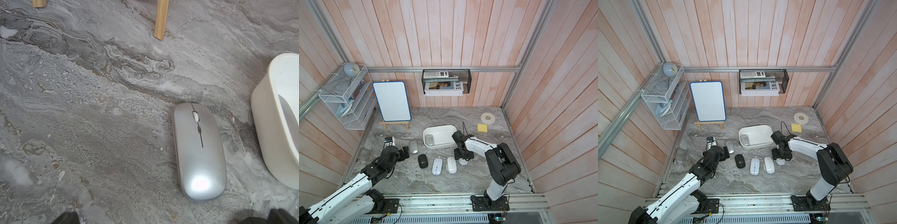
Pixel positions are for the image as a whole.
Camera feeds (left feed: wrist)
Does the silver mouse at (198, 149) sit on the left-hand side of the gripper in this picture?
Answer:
nope
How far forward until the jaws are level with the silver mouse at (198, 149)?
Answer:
11.2 centimeters
